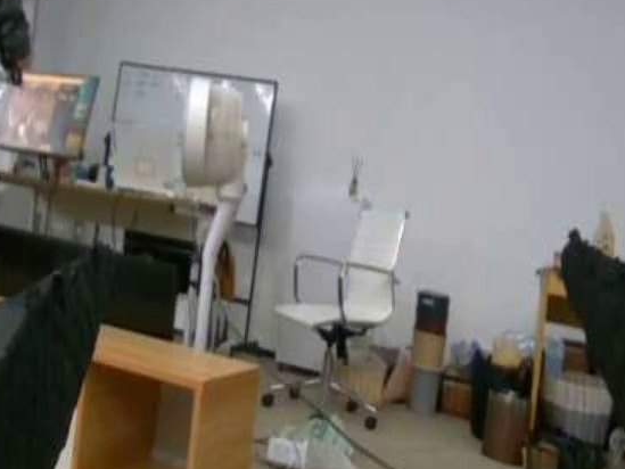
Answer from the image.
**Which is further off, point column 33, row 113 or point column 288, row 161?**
Point column 288, row 161

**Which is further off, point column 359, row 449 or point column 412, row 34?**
Point column 412, row 34

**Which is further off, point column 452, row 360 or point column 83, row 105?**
Point column 452, row 360

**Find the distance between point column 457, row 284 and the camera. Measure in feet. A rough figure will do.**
13 ft

